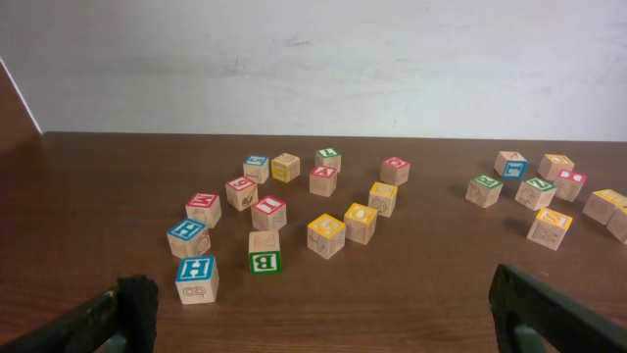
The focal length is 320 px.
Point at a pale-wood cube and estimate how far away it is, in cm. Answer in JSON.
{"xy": [242, 196], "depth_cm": 40.4}
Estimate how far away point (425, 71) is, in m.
0.56
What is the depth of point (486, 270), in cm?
32.8
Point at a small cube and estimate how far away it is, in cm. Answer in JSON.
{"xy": [552, 224], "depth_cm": 34.6}
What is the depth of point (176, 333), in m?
0.26
